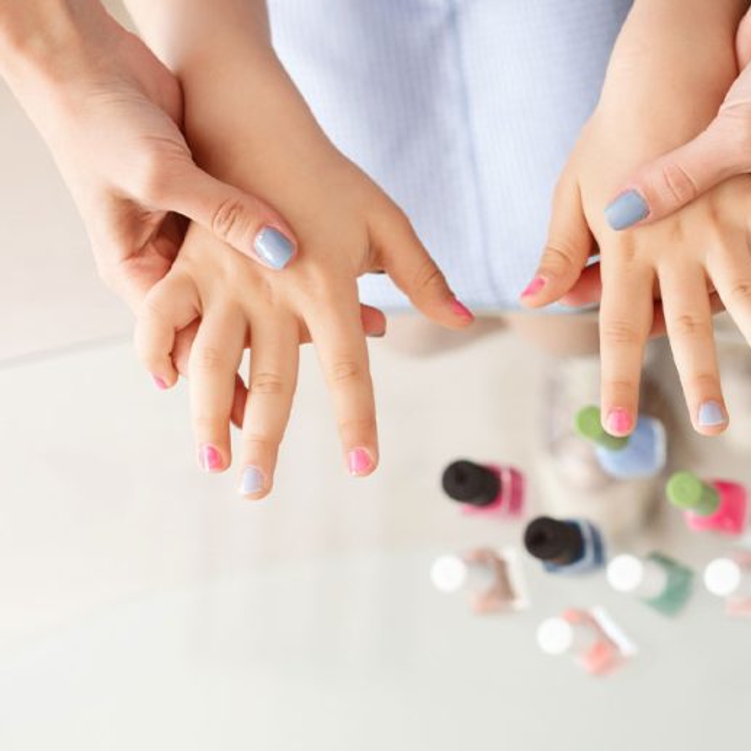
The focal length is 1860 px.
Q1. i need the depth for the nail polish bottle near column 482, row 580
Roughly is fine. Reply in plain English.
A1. From where the picture was taken, the nail polish bottle near column 482, row 580 is about 105cm away.

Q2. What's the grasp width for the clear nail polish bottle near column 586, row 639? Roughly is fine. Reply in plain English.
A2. The clear nail polish bottle near column 586, row 639 is roughly 3cm across.

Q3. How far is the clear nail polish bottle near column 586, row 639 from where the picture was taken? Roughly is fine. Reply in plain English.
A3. The range from the camera to the clear nail polish bottle near column 586, row 639 is 104cm.

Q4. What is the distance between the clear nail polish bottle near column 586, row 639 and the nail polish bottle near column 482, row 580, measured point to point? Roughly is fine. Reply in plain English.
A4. The distance from the clear nail polish bottle near column 586, row 639 to the nail polish bottle near column 482, row 580 is 7cm.

